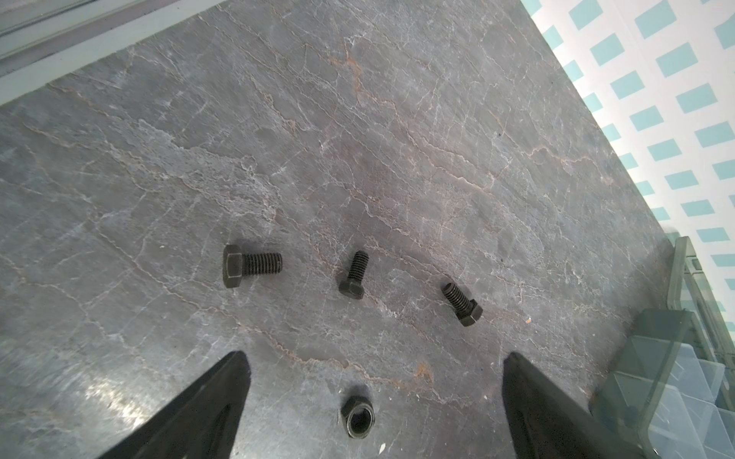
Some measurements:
Query: Using depth, how far is the hex-head screw seen at <350, 285> from the black nut seen at <356, 413>?
Result: ~8.7 cm
Query: the black nut seen at <356, 413> how wide
Result: ~2.3 cm
Query: How far away does the black nut seen at <356, 413> sit from the point where this was shot?
Result: ~18.4 cm
